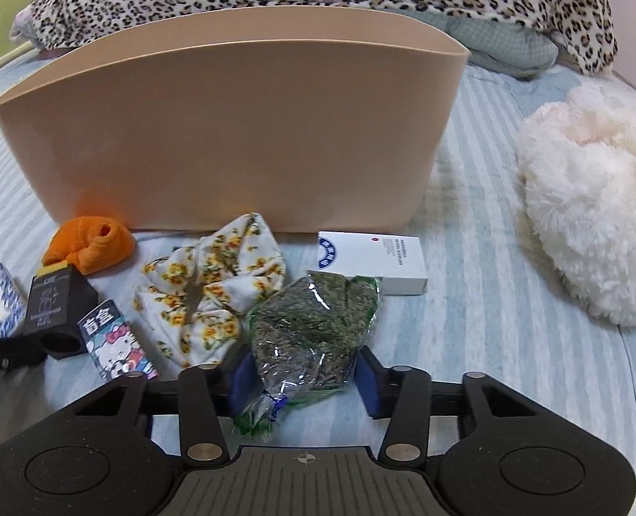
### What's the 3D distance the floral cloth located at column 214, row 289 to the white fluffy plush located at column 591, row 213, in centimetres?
21.3 centimetres

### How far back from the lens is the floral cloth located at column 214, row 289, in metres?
0.154 metres

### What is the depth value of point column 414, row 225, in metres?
0.217 metres

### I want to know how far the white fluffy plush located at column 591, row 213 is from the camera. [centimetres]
14.7 centimetres

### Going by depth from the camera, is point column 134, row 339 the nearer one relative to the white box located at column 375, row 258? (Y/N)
Y

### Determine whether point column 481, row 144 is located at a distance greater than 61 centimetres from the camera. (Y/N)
N

